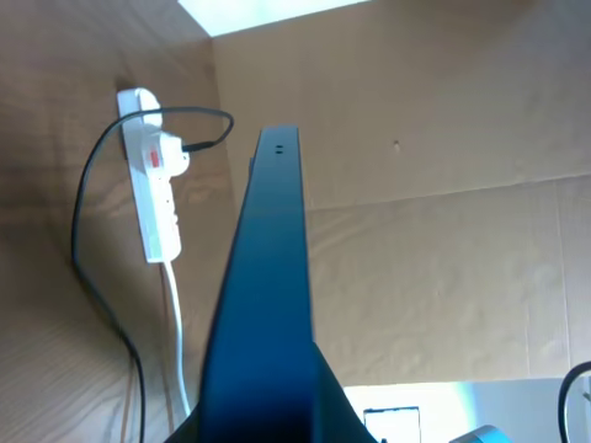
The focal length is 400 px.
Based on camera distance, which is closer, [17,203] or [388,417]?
[17,203]

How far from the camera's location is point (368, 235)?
34.10 inches

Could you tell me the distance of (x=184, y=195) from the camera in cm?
62.2

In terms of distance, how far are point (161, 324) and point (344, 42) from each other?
64.7 centimetres

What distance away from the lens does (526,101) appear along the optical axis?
782 millimetres

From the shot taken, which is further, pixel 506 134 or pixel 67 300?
pixel 506 134

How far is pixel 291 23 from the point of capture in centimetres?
83.1

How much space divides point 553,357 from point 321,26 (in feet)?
2.723

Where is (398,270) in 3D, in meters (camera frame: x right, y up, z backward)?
(0.220, -0.105, -0.866)

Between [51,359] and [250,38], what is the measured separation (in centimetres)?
74.2

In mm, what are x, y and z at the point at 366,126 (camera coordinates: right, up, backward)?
(146, 197, -834)

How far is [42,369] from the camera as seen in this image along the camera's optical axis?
0.980 ft

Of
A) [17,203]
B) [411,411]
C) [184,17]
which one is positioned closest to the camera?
[17,203]

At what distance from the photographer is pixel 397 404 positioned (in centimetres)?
278.9

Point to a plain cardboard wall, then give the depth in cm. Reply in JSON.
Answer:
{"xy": [462, 147], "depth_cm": 81.1}

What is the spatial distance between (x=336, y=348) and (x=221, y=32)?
0.743 metres

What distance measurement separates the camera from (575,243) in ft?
2.630

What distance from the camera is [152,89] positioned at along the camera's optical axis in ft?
1.809
